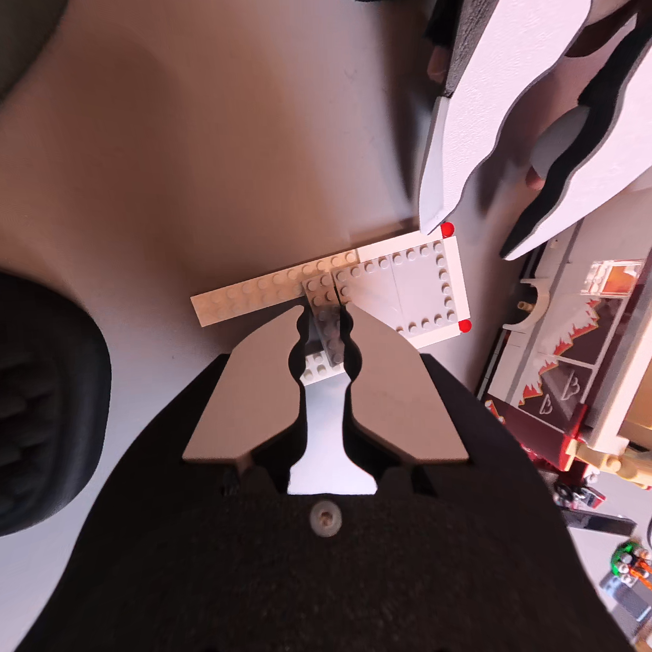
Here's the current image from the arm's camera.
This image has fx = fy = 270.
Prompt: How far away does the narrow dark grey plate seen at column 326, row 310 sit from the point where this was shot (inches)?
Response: 5.8

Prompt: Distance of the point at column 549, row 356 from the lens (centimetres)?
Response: 13.8

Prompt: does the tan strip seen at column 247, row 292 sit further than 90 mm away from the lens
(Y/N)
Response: Y

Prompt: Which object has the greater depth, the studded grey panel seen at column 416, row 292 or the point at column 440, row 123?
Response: studded grey panel seen at column 416, row 292

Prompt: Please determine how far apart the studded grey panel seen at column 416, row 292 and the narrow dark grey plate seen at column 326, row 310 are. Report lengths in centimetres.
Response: 5.2

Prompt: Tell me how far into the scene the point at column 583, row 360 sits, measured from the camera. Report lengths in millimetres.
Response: 123

